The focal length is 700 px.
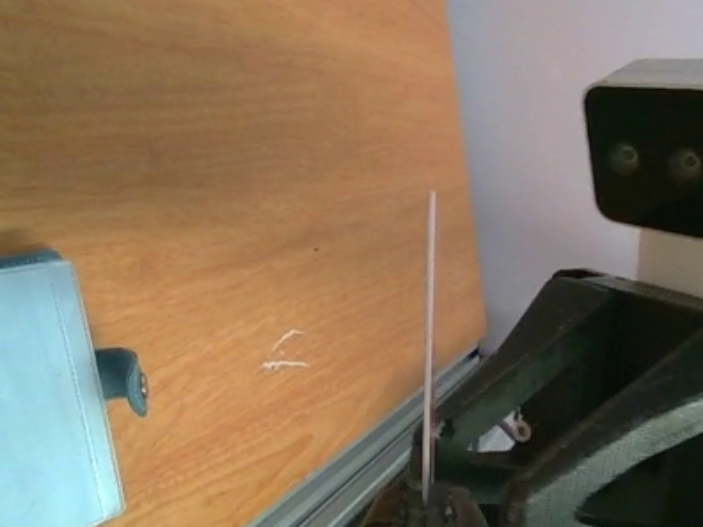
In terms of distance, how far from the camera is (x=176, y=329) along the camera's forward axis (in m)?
0.332

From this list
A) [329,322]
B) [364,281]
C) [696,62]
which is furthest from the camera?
[364,281]

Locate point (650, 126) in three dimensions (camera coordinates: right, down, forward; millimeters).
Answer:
(76, -35, 171)

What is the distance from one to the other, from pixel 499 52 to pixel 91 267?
0.548 metres

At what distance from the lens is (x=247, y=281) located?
38.2 centimetres

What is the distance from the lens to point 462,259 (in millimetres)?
685

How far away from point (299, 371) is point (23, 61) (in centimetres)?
22.0

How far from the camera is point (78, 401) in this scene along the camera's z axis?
0.250 meters

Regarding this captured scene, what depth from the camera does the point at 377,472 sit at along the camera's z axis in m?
0.487

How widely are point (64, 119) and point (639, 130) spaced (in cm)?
22.2

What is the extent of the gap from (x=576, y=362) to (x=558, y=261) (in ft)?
1.802

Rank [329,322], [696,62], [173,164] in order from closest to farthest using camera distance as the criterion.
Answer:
1. [696,62]
2. [173,164]
3. [329,322]

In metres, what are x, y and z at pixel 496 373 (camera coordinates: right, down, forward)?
(0.038, 0.029, 0.178)

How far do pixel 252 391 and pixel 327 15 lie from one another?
266mm

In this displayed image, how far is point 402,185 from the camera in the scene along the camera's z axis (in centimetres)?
57.3

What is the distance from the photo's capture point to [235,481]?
35.9cm

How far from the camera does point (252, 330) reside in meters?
0.382

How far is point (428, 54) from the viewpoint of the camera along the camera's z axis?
2.129 feet

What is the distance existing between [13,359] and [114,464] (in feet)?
0.173

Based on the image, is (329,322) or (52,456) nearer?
(52,456)

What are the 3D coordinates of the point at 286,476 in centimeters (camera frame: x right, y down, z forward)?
(-3.6, 12.1, 39.8)

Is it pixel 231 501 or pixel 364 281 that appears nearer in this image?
pixel 231 501

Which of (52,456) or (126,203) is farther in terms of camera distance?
(126,203)
